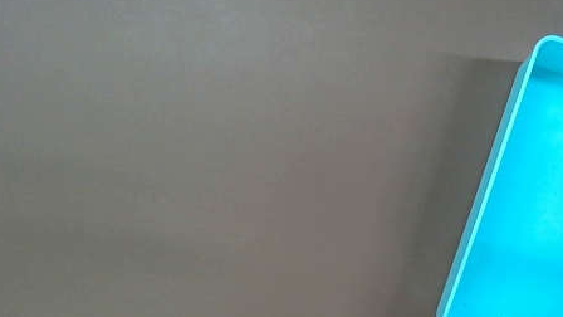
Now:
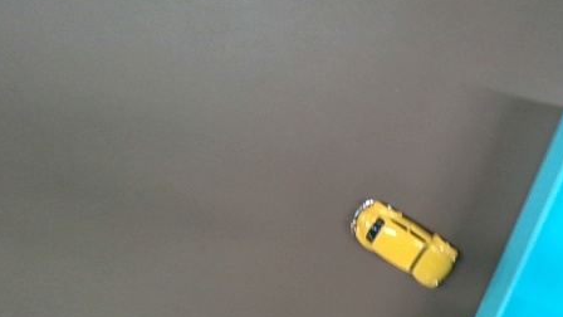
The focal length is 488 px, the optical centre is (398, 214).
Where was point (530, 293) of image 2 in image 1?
[502, 239]
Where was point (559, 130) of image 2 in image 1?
[513, 83]
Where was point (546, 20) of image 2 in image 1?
out of view
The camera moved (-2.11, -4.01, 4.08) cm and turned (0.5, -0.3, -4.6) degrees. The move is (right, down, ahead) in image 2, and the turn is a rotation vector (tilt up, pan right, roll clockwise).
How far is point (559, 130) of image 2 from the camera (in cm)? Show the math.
Same point in image 1: (513, 83)
Lens distortion: small
Corrected for the turn = (513, 83) rotated by (-0.5, 0.3, 4.6) degrees = (525, 97)
Parallax in x = 525 - 559 = -34 px
Pixels from centre = 525 - 398 = 127 px
Depth = (focal length * move right - pixels from centre * move ahead) / parallax = (488 * (-2.11) - 127 * 4.08) / (-34) = (-1029.68 - 518.16) / (-34) = -1547.84 / (-34) = 45.5 cm
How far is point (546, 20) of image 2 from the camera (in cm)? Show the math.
Same point in image 1: out of view, so can't triangulate
Depth by eye: about 44.9 cm
